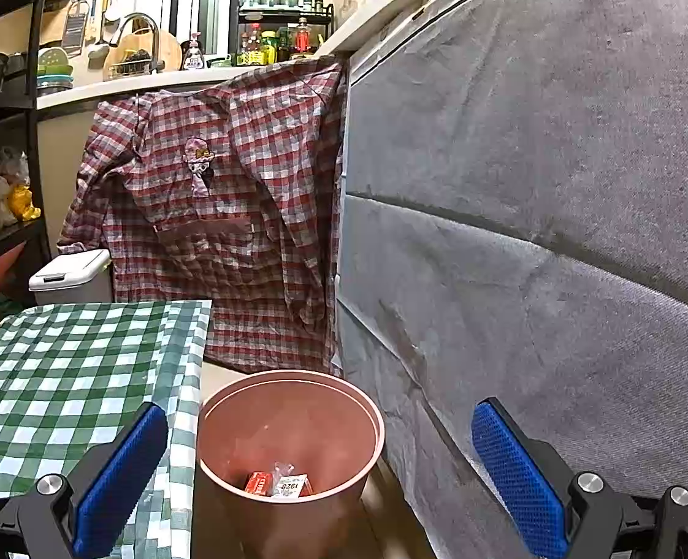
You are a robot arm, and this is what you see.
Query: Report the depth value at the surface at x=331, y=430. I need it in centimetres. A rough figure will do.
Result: 56 centimetres
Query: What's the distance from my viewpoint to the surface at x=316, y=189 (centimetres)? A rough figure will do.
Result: 70 centimetres
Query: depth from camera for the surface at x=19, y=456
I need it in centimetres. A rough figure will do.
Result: 28 centimetres
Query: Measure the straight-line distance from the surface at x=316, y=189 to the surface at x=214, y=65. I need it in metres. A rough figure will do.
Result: 1.12 metres
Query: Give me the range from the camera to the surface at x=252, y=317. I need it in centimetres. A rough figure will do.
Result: 97 centimetres
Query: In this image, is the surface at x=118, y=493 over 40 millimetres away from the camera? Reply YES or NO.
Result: YES
